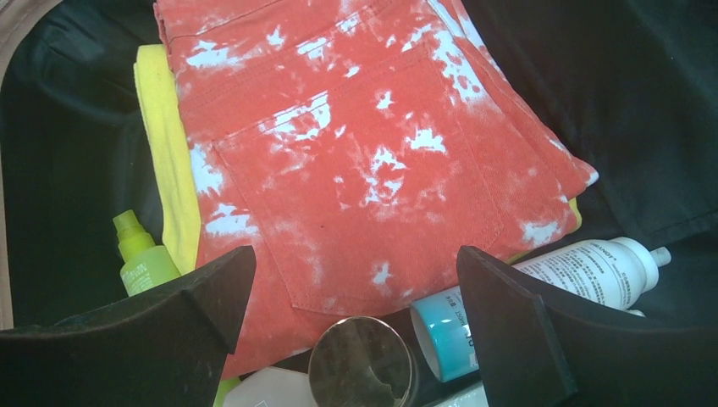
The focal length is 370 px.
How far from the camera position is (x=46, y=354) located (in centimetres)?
5.1

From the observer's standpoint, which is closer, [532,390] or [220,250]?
[532,390]

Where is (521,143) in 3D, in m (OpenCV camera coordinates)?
(0.098, -0.038, 0.221)

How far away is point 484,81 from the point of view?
237 mm

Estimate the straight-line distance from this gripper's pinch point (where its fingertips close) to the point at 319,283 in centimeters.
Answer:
6.8

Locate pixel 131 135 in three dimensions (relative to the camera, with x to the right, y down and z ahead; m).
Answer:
(-0.197, -0.062, 0.315)

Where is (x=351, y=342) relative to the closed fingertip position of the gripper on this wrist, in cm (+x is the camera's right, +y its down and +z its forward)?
(-0.2, 5.3, 4.7)

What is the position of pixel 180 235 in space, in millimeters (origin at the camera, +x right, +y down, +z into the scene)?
(-125, 20, 255)

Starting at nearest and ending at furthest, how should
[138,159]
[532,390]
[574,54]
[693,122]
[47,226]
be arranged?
[532,390] → [693,122] → [574,54] → [47,226] → [138,159]

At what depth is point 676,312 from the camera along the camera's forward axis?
205 millimetres

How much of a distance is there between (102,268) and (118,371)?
0.797ft

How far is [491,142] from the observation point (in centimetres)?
22.4

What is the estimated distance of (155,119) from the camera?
0.895 ft

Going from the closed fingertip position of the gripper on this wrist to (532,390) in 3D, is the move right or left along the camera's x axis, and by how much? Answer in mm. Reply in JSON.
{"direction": "right", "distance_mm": 43}

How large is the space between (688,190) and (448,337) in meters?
0.15

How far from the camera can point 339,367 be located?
193 millimetres

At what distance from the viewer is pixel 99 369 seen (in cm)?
6.1

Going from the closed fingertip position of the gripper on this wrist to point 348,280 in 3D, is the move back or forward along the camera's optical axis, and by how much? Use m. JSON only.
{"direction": "forward", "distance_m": 0.060}

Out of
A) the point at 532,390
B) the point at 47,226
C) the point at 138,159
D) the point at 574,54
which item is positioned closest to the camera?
the point at 532,390

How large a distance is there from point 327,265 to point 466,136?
0.12 meters

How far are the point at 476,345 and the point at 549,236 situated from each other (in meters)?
0.11

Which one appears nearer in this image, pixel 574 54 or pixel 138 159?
pixel 574 54

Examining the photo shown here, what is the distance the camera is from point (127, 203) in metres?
0.29

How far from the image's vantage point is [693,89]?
0.18m

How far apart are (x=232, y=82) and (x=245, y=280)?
6.63 inches

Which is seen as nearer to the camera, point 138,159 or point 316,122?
point 316,122

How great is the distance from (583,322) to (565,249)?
6.35 inches
